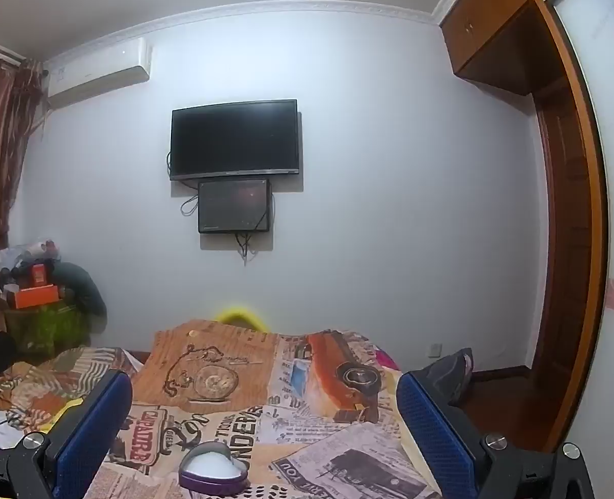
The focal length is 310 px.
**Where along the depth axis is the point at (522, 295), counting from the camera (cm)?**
178.5

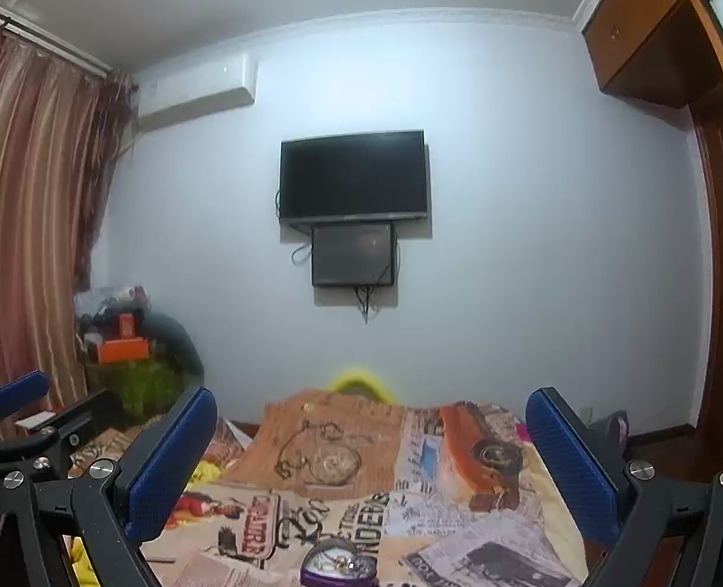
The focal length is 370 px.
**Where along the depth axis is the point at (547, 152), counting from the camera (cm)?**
159.2

